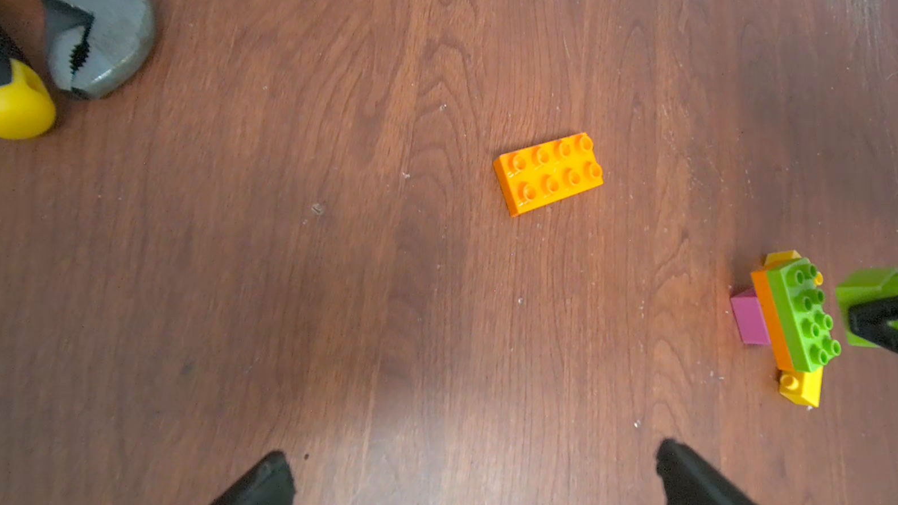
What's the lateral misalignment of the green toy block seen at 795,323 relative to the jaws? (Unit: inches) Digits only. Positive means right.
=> 8.3
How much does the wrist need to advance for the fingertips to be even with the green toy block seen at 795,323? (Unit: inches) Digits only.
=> 5.7
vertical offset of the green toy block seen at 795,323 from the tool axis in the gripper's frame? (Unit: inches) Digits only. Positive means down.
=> 2.9
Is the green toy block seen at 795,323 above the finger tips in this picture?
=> yes
